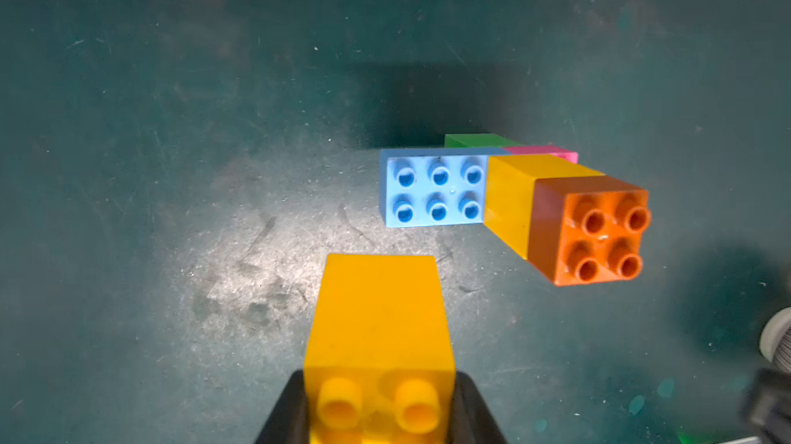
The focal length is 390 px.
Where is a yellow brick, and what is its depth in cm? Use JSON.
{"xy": [379, 362], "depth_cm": 8.3}
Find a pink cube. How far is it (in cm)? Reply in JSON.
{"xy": [527, 151], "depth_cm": 19.1}
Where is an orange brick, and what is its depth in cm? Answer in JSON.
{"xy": [589, 223], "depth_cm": 14.3}
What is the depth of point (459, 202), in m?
0.187
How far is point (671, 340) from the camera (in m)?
0.299
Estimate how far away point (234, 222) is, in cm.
22.3
